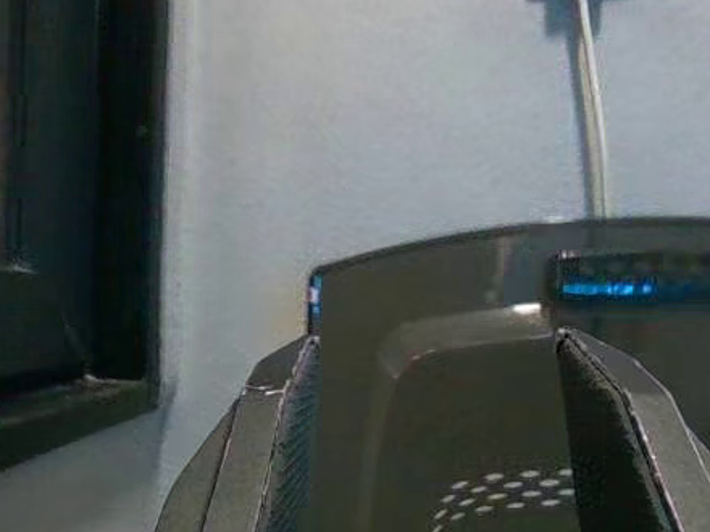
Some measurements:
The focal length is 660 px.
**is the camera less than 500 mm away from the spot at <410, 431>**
yes

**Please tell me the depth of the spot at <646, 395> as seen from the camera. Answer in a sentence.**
That's 83 mm.

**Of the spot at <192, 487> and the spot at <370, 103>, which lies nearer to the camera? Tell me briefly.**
Should be the spot at <192, 487>.

